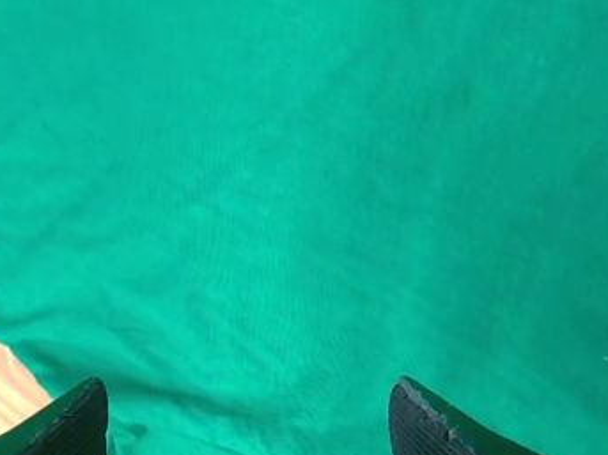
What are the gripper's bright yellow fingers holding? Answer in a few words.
Nothing, and the fingers are black.

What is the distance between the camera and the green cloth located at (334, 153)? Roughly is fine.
20 cm

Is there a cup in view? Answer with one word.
No

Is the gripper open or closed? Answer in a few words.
The gripper is open.

